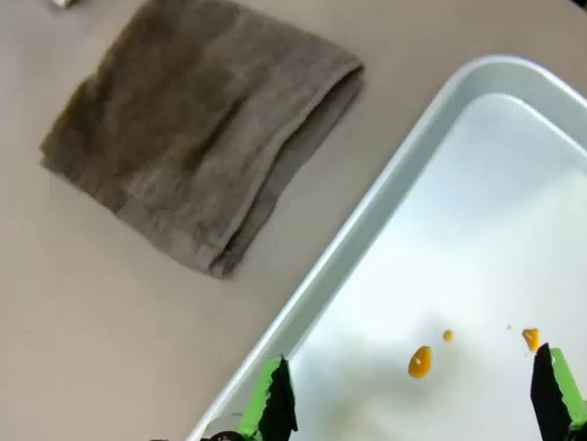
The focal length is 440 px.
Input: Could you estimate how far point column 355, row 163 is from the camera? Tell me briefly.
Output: 10.0in from the camera.
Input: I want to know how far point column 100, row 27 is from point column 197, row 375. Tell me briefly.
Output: roughly 10.0in
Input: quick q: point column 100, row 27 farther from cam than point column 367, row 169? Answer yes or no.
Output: Yes.
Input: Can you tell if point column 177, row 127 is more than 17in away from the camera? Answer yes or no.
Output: No.
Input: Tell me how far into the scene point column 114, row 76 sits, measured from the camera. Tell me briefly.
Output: Roughly 10.6in from the viewpoint.
